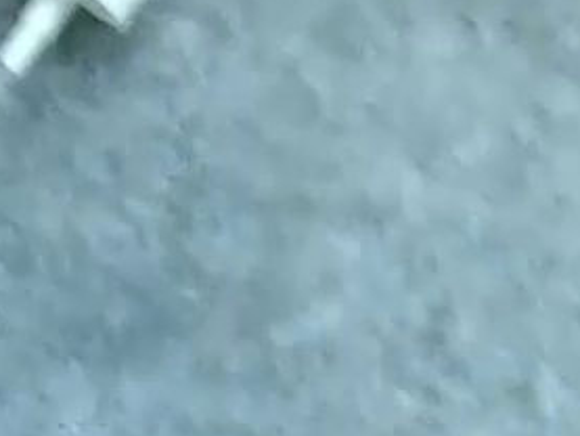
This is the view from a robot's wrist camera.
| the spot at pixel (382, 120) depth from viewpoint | 17.5 cm |
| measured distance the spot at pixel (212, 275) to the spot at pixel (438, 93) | 5.2 cm |
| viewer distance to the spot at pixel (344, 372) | 17.1 cm |
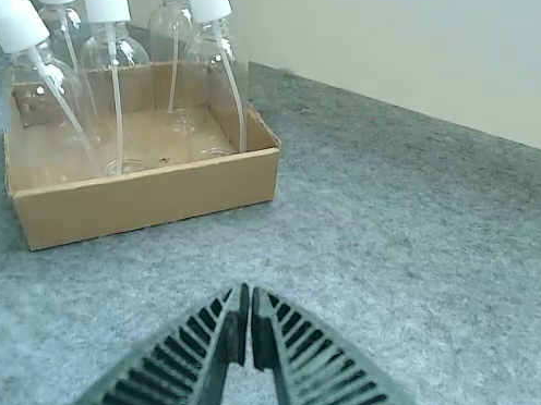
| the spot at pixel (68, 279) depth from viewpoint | 26.9 cm |
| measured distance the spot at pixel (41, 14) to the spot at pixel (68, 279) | 17.2 cm |
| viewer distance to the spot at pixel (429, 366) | 24.0 cm |
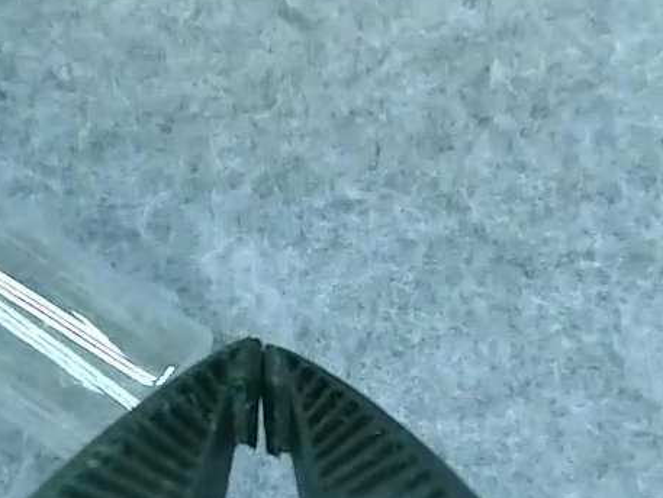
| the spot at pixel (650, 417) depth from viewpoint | 17.4 cm |
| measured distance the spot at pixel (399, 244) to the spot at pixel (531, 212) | 3.6 cm |
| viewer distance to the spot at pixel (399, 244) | 17.6 cm |
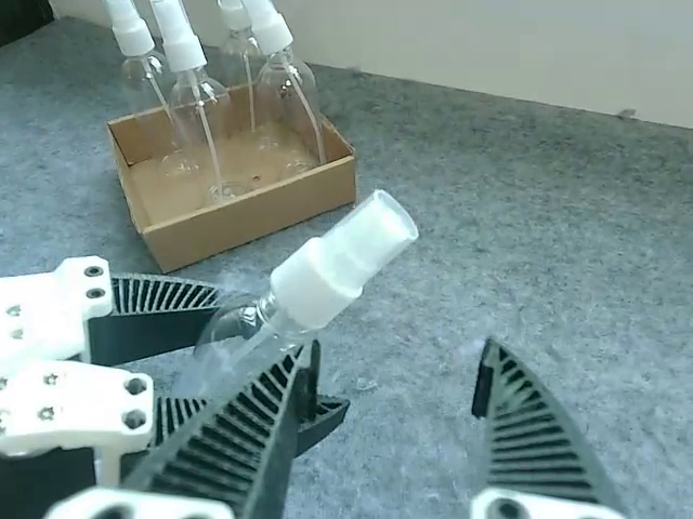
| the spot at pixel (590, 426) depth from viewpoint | 25.2 cm |
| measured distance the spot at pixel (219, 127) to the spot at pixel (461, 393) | 23.4 cm |
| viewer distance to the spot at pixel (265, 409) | 10.0 cm |
